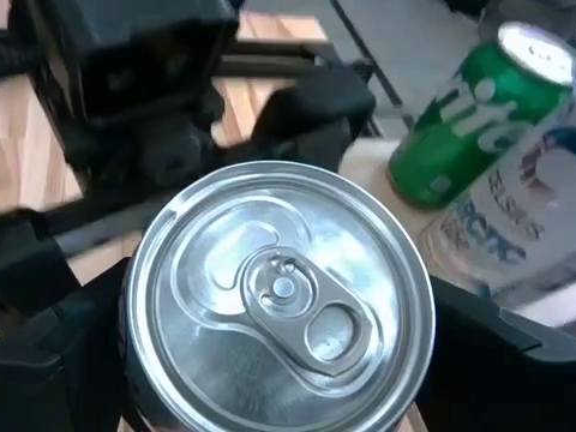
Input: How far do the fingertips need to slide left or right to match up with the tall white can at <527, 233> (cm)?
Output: 11.9 cm to the right.
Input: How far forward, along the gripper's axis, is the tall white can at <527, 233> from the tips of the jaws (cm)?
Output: 6.1 cm.
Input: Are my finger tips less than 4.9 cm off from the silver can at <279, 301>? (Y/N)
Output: Y.
